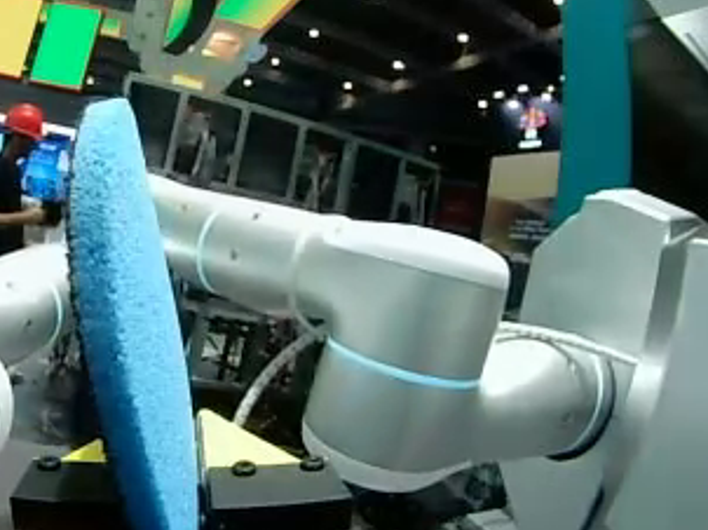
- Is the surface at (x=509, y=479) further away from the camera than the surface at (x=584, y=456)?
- yes
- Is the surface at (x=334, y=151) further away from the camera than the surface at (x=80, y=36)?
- no
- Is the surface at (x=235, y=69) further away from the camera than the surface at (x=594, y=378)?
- yes
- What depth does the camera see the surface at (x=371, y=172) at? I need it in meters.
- 2.59 m
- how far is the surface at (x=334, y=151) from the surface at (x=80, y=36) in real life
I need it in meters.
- 5.73 m
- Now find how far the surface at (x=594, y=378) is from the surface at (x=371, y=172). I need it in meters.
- 2.26 m
